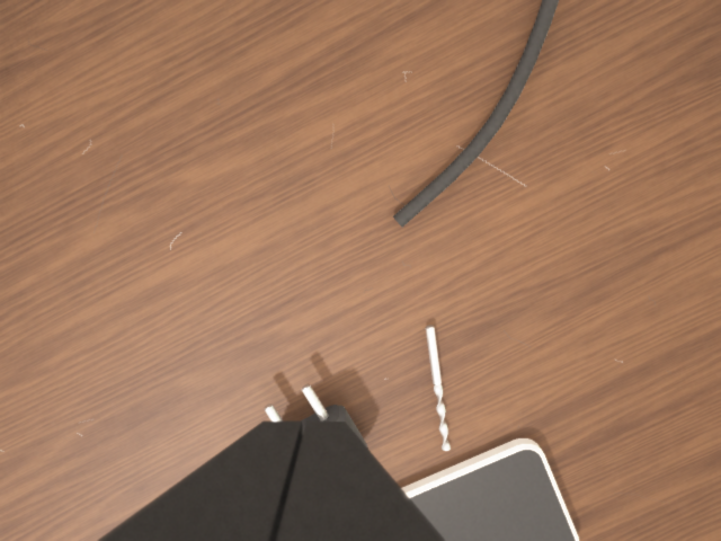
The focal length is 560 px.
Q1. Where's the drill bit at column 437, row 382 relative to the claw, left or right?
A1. right

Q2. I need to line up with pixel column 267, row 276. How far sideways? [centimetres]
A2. left: 2.8cm

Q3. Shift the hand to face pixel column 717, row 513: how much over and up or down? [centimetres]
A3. right: 19.8cm and down: 12.8cm

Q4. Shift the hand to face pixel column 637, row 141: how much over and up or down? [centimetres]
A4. right: 13.2cm and up: 6.0cm

